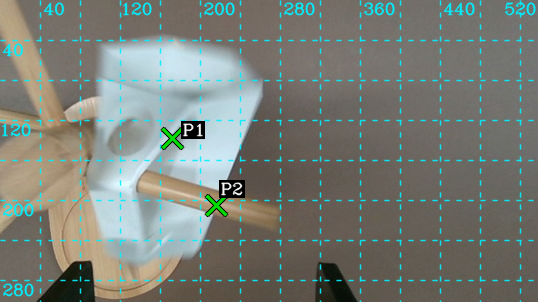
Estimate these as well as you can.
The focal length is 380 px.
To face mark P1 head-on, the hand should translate 12 mm left and 65 mm up.
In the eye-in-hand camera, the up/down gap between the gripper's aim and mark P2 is 41 mm up.
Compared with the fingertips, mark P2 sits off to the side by 6 mm right.
